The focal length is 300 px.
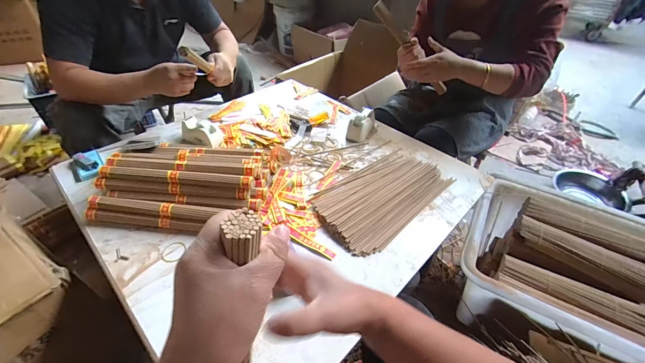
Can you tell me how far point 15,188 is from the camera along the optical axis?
1.215 metres

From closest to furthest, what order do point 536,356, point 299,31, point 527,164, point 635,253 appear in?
point 536,356
point 635,253
point 527,164
point 299,31

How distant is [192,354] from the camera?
6.64 inches

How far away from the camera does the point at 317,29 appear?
2213 millimetres

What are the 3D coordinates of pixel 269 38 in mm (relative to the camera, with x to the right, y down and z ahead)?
(-420, -1141, 2408)

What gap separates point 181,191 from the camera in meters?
0.619

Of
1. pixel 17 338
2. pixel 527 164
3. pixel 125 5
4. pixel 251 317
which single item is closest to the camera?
pixel 251 317

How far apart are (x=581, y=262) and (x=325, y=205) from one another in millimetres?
689

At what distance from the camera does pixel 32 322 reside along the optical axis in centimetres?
56.8

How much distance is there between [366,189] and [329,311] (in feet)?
1.547

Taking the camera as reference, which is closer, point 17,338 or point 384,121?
point 17,338

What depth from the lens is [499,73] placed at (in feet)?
2.584

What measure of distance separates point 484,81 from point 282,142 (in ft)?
1.886

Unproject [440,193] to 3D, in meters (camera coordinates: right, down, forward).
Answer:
(0.280, 0.027, 0.718)

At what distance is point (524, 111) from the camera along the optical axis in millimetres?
1698

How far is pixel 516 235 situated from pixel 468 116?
1.384 feet

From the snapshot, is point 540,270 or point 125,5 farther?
point 125,5

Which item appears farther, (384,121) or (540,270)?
(384,121)

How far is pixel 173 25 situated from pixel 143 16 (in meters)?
0.091

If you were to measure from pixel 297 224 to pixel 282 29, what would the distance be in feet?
6.678

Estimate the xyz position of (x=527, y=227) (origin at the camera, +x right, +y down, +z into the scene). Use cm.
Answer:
(56.0, 12.5, 82.7)

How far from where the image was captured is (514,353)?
0.627 meters

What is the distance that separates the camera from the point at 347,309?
257mm
